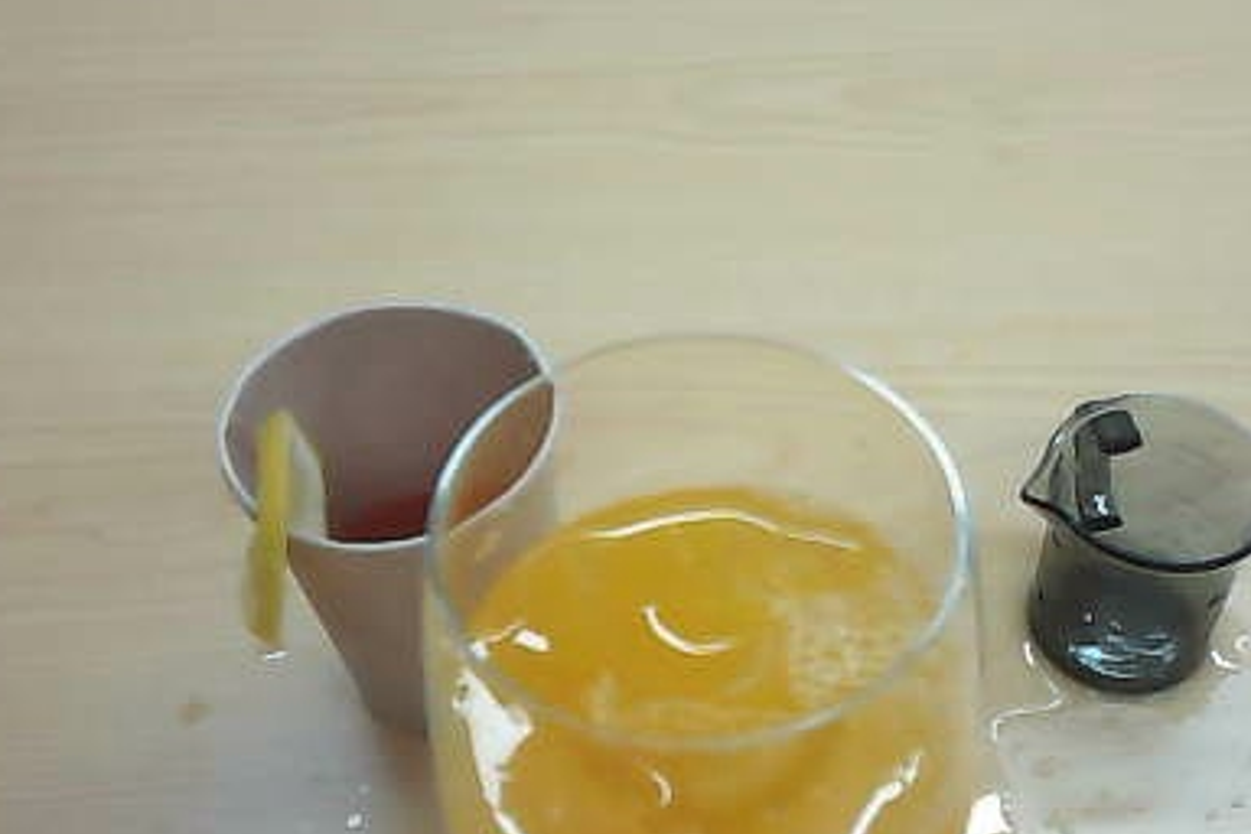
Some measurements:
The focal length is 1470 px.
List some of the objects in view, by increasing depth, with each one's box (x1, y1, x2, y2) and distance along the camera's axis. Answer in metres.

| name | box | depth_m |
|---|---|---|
| lemon slice | [241, 410, 326, 652] | 0.302 |
| paper cup | [218, 303, 547, 730] | 0.364 |

